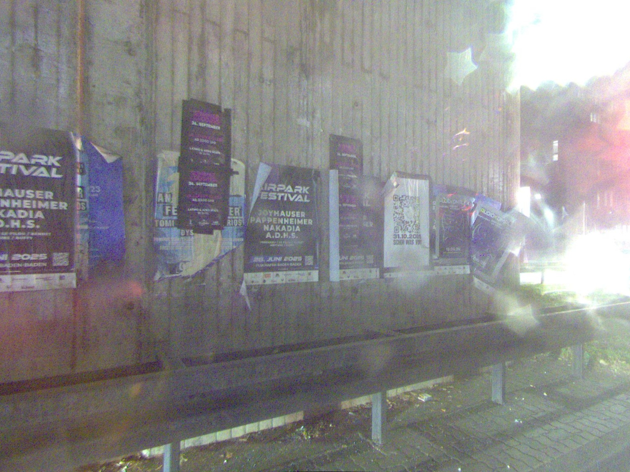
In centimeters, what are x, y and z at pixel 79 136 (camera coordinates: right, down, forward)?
(-134, -55, 227)

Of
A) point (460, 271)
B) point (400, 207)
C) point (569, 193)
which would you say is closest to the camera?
point (400, 207)

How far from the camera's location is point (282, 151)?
2.87 m

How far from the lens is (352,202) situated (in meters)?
3.19

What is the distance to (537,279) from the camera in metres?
12.1

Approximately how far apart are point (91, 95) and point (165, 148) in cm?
47

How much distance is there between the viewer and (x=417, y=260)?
11.7 feet

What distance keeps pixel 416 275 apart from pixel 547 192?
47089 mm

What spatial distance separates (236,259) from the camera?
2683 millimetres

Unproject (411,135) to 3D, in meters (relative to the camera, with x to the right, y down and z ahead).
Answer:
(0.88, -0.88, 3.52)

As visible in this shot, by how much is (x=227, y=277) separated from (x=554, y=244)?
47019mm

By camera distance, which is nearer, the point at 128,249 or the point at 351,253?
the point at 128,249

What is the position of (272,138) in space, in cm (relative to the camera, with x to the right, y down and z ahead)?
(-30, -68, 285)

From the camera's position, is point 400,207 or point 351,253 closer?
point 351,253

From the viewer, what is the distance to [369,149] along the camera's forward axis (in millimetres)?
3311

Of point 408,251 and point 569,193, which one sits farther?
point 569,193

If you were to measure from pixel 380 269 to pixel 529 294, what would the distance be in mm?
7498

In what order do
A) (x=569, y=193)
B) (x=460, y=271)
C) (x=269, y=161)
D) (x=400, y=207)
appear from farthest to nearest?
1. (x=569, y=193)
2. (x=460, y=271)
3. (x=400, y=207)
4. (x=269, y=161)

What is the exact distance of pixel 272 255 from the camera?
2.84 meters

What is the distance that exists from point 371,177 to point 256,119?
1064 mm

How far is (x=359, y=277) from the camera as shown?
3.21 metres

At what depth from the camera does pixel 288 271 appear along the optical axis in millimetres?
2903

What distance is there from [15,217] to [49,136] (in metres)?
0.46
